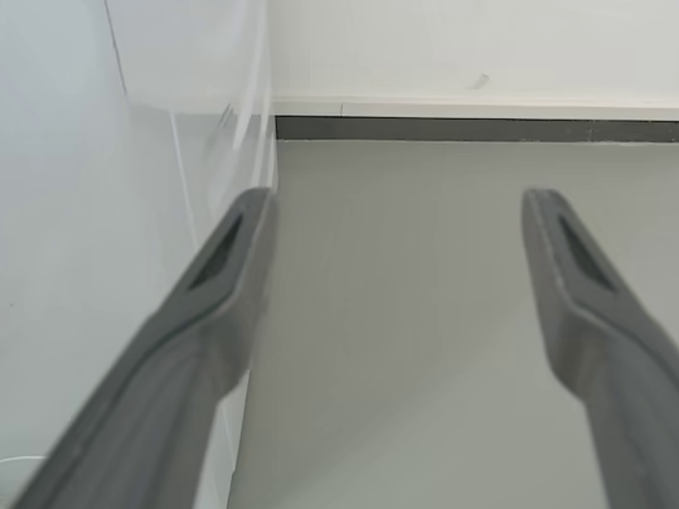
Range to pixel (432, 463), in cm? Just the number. 60.5
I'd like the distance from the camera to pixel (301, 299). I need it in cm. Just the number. 76.2
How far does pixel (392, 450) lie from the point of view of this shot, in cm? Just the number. 61.6
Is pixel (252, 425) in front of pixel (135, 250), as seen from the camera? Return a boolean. false
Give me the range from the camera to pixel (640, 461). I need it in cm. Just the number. 6.9
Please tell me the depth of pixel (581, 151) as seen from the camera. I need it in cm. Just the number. 96.9
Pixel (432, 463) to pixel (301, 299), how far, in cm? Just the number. 25.0
